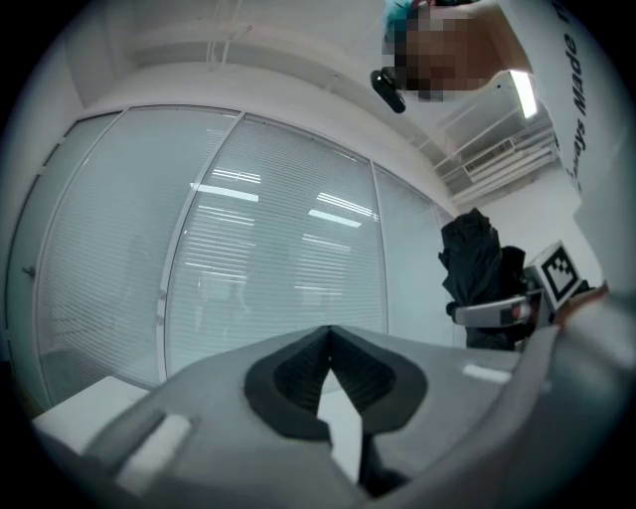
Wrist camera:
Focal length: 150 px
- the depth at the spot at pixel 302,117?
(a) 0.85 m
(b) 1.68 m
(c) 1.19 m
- (c) 1.19 m
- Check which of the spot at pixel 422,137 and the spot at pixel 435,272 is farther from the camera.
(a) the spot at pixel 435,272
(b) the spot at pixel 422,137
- (b) the spot at pixel 422,137
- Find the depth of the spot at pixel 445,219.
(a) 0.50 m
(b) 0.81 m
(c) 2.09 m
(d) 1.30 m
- (c) 2.09 m
